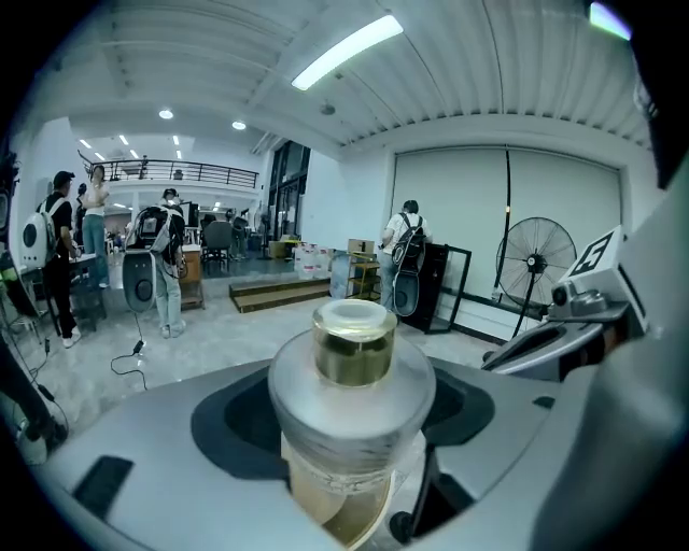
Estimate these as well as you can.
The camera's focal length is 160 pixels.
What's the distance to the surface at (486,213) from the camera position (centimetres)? 167.4 centimetres from the camera.
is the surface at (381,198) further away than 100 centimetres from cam yes
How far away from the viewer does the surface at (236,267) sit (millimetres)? Maybe 2797 millimetres.
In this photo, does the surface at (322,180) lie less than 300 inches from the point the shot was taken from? yes
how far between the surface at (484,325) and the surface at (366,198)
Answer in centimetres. That's roughly 267.0 centimetres.
